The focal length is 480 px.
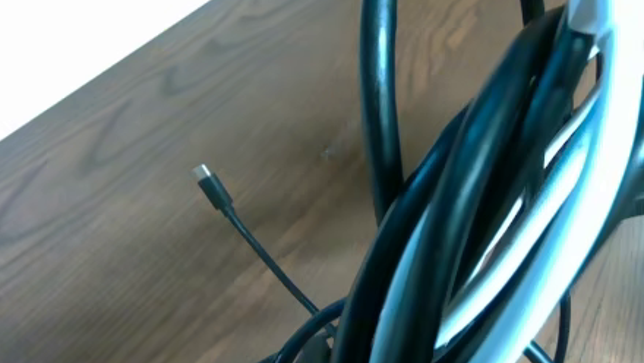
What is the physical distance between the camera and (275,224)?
0.485 meters

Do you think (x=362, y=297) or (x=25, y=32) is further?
(x=25, y=32)

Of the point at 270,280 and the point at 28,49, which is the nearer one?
the point at 270,280

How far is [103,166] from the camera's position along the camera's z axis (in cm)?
53.4

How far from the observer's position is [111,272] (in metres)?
0.454

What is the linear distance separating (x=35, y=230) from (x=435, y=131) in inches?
16.93

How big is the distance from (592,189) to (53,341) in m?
0.458

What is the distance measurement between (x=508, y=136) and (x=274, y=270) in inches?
15.66

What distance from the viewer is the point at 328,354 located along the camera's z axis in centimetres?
8.6

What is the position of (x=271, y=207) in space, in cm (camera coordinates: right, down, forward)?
(-5.0, 2.7, 49.8)

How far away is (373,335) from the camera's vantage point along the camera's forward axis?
2.93 inches

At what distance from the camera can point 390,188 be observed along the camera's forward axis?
0.281 ft

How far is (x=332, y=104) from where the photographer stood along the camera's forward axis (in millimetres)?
594

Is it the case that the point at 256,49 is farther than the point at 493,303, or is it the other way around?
the point at 256,49

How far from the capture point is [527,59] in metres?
0.070

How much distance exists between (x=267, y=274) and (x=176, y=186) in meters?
0.144

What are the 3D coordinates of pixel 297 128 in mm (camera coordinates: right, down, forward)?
(-26, -62, 568)

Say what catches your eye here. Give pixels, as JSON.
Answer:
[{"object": "cables", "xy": [493, 227]}, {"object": "white cable", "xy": [549, 271]}]
